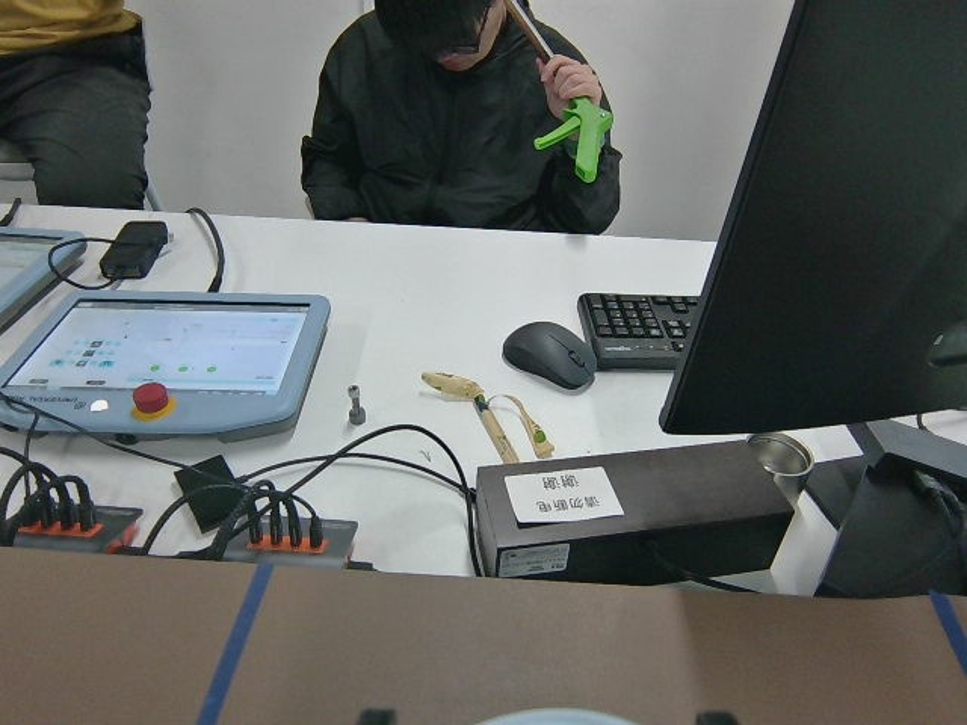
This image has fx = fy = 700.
Camera-to-monitor near (831, 323) range, in m? Answer: The monitor near (831, 323) has a depth from the camera of 0.43 m.
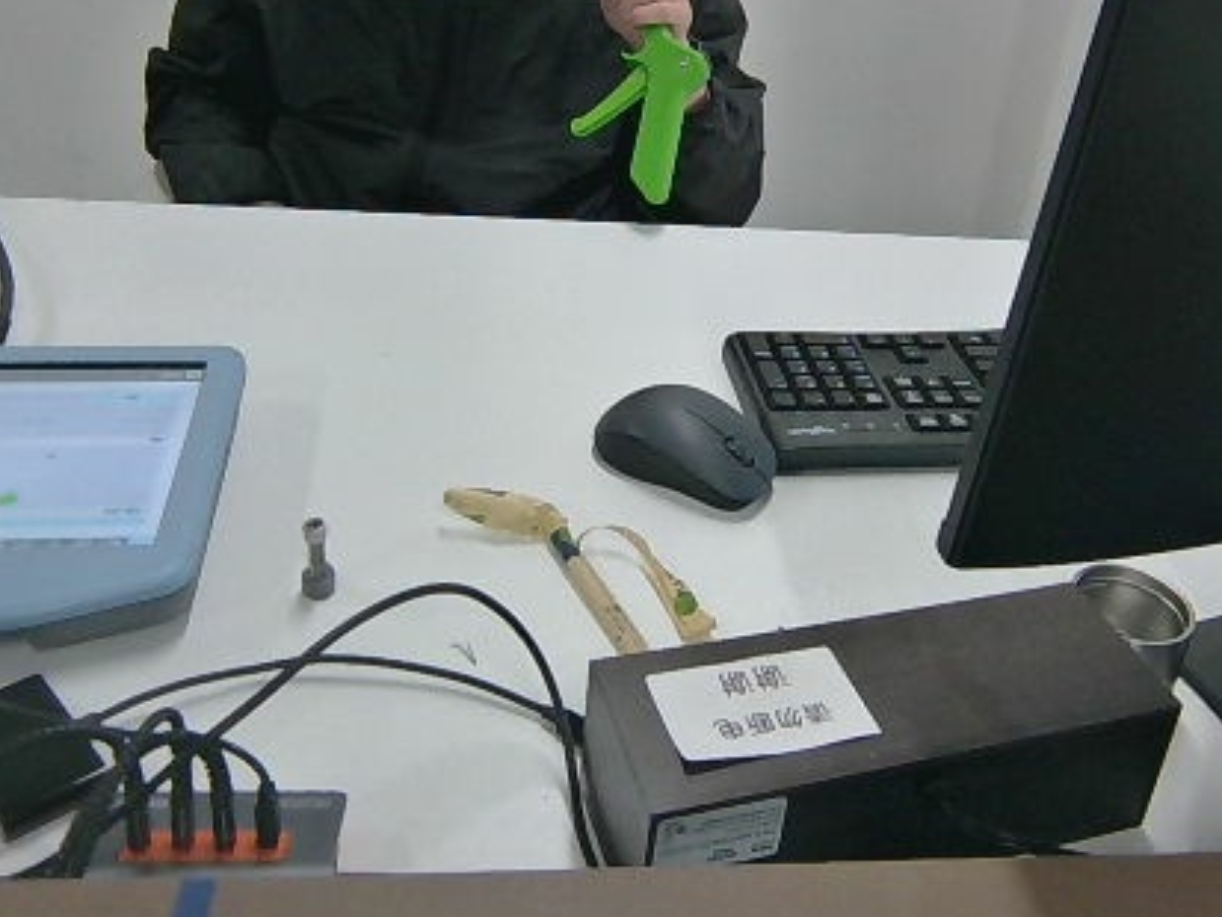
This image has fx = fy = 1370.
Camera-to-keyboard range, in m? Answer: The keyboard has a depth from the camera of 0.83 m.
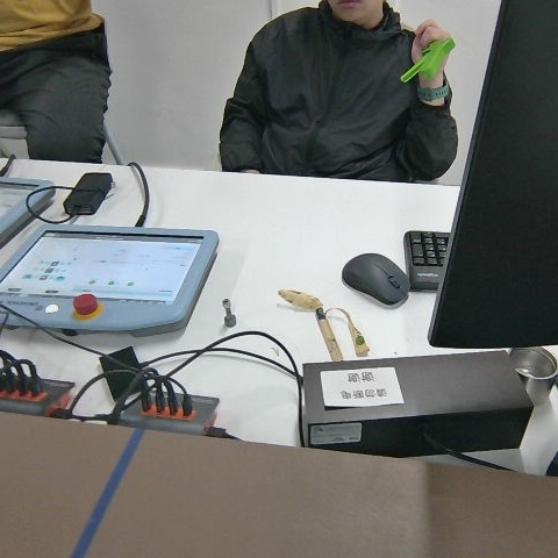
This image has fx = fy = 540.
Camera-to-mouse range, in m? Answer: The mouse has a depth from the camera of 0.77 m.
